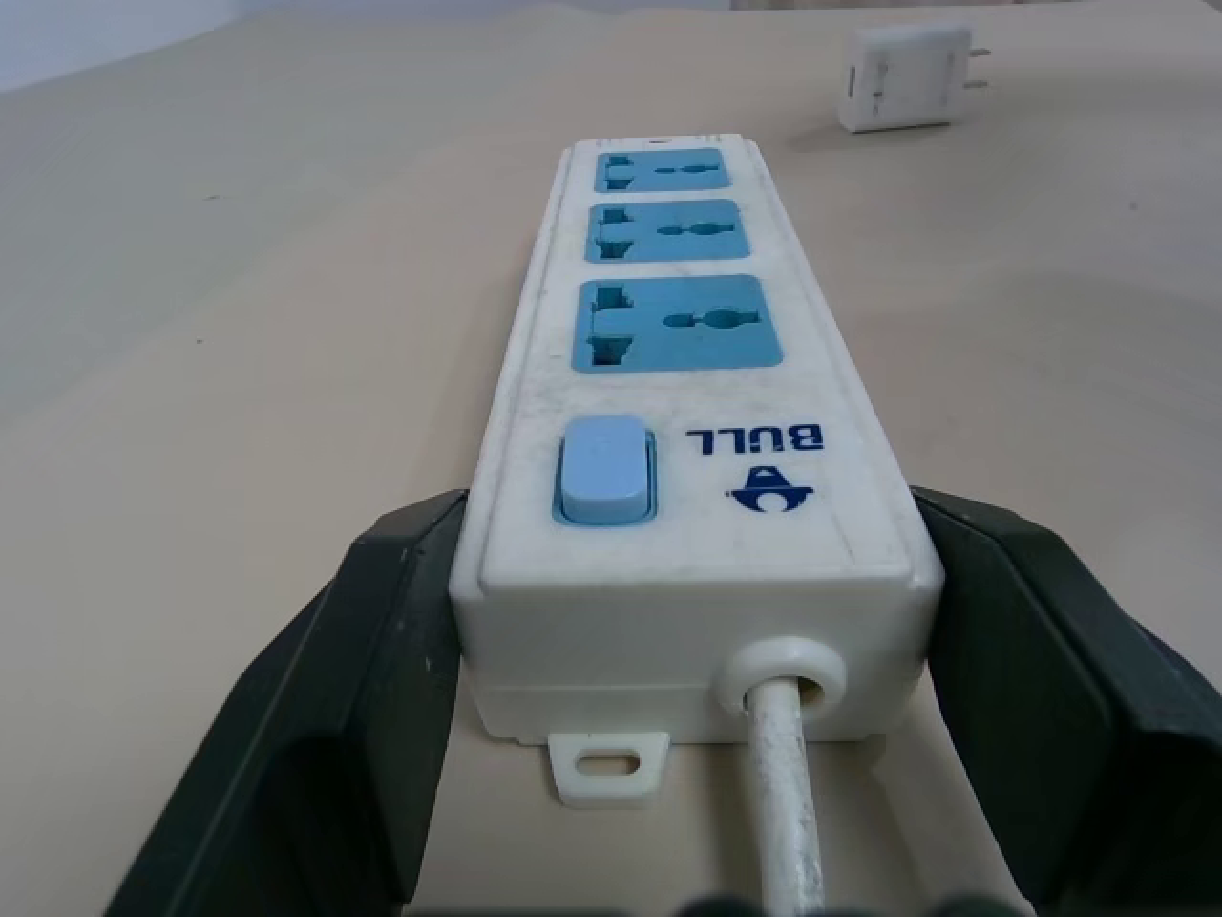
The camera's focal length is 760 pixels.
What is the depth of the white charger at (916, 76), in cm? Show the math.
Physical size: about 4.7 cm
Opposite edges: (844, 81), (968, 74)
Apparent size = sqrt((968 - 844)^2 + (81 - 74)^2) = 124 px
Distance from the camera = focal length * physical size / apparent size = 760 * 4.7 / 124 = 28.8 cm
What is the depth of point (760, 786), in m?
0.081
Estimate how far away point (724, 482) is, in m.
0.093
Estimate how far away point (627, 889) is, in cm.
8.9
